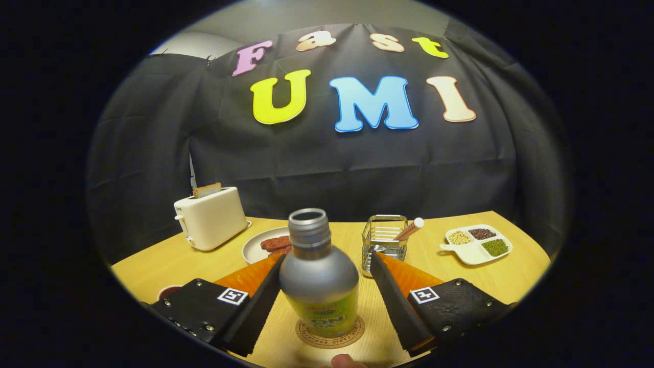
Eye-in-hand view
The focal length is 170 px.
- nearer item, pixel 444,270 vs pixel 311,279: pixel 311,279
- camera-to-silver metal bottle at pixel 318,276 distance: 10 cm
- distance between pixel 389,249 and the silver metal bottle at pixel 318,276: 18 cm
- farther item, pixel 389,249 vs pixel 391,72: pixel 391,72
